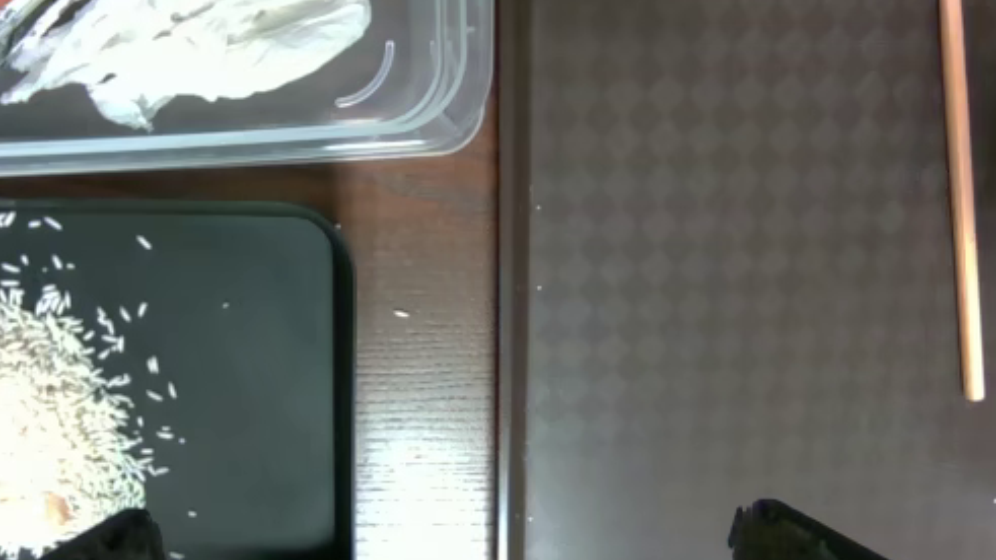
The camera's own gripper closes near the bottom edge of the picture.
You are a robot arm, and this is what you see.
Q: Checking: how far is the black tray at (x=242, y=278) from my camera right now?
A: Roughly 260 mm.
Q: Tell me if the tool tip is pointed at the black tray at (x=242, y=278) with no more than 50 mm of miss.
A: No.
